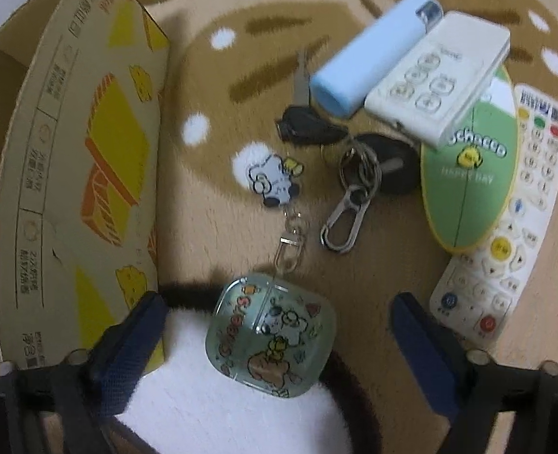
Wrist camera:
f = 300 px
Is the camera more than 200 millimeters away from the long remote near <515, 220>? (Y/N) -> N
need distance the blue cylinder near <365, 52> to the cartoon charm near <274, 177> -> roughly 87 millimeters
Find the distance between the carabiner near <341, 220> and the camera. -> roughly 146 millimeters
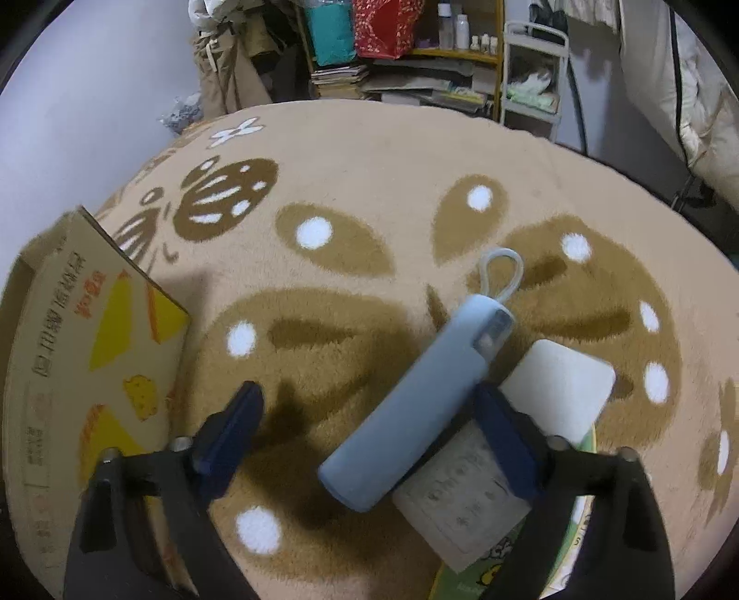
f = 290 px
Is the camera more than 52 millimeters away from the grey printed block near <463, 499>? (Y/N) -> Y
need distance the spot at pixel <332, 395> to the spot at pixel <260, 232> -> roughly 126 millimeters
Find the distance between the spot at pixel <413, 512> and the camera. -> roughly 91 millimeters
